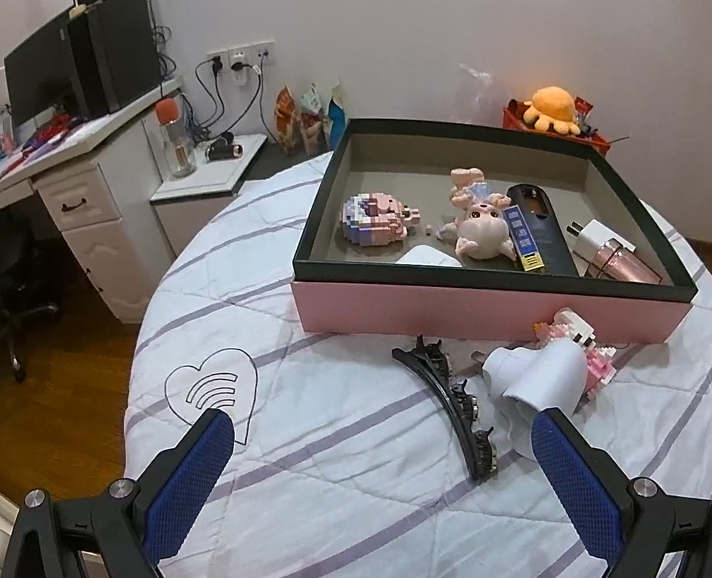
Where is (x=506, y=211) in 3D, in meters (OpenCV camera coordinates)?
(0.123, -0.066, 0.275)

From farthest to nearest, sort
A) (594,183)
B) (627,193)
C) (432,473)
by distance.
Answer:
(594,183), (627,193), (432,473)

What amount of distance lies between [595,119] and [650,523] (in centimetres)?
144.6

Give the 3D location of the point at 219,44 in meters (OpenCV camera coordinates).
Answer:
(-0.479, -0.839, 0.960)

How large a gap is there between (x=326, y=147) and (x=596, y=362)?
109.8 cm

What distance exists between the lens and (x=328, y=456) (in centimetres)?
17.5

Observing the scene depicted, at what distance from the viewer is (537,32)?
0.84 metres

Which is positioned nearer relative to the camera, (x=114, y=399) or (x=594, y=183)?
(x=594, y=183)

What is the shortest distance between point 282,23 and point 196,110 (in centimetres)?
44.9

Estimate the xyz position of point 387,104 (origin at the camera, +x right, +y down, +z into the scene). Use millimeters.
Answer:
(97, -626, 1103)

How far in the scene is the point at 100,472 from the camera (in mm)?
803

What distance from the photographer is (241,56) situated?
98.2cm

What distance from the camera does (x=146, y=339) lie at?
23.7cm

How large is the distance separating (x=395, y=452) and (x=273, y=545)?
0.268 ft

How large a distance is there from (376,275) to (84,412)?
4.278 ft

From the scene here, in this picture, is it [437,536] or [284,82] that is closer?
[437,536]

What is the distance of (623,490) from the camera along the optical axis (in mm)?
55

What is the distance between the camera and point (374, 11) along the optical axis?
87.4 cm

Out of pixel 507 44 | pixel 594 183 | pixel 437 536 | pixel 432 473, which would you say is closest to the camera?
pixel 437 536

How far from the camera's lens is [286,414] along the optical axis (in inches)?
7.62

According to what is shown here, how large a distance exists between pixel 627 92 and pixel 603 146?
1.190 ft

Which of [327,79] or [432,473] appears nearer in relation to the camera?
[432,473]

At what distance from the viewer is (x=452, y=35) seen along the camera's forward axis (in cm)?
90.2
